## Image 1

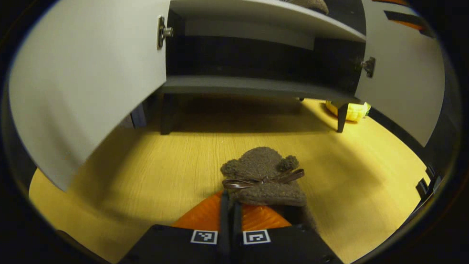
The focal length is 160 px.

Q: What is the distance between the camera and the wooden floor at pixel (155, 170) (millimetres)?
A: 224 millimetres.
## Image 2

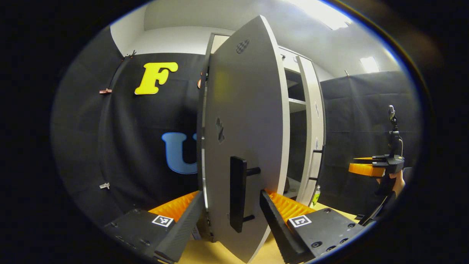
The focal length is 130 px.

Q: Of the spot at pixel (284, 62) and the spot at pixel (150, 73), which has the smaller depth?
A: The spot at pixel (284, 62).
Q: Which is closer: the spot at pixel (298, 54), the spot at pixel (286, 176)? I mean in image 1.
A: The spot at pixel (286, 176).
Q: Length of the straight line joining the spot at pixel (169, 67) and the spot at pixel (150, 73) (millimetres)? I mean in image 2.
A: 155 millimetres.
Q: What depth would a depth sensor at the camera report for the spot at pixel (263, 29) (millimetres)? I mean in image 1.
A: 396 millimetres.
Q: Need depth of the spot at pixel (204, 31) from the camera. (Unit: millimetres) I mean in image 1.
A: 388 millimetres.
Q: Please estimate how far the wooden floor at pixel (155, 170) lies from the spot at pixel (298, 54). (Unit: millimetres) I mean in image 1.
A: 590 millimetres.
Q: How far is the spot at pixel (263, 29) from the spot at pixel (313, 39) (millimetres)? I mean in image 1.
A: 205 millimetres.
